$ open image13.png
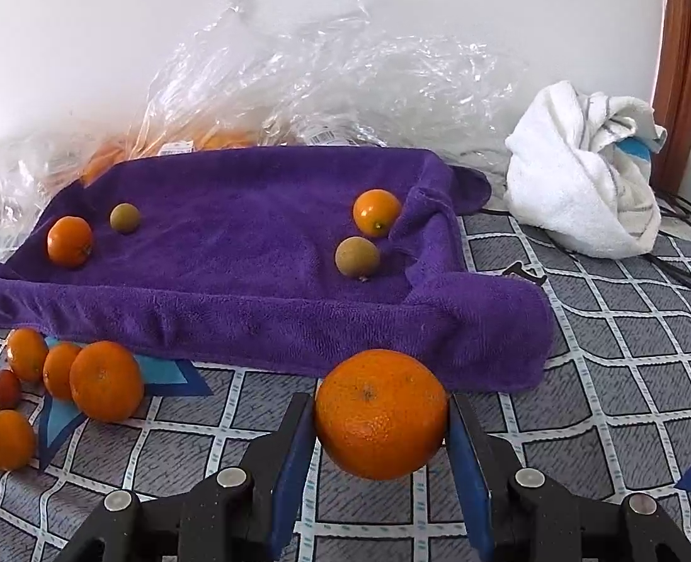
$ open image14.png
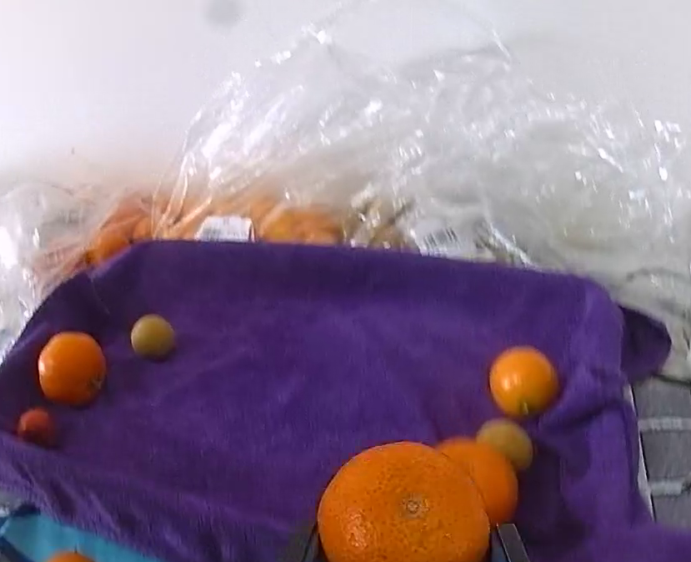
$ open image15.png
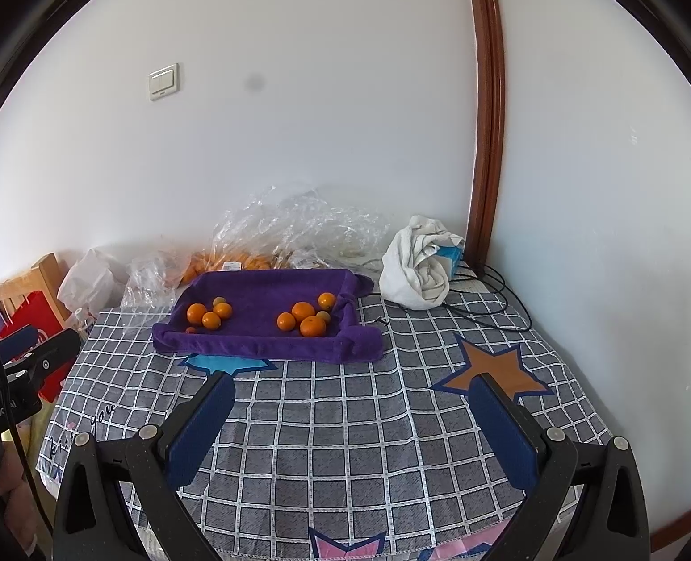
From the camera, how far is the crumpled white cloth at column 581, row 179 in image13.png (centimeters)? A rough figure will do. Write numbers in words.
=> twenty-two centimetres
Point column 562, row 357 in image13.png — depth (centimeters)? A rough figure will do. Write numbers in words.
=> seventeen centimetres
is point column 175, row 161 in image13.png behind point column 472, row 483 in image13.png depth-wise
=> yes
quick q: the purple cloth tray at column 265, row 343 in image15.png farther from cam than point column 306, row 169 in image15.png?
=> no
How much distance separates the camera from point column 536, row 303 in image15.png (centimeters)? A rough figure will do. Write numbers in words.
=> fifty centimetres
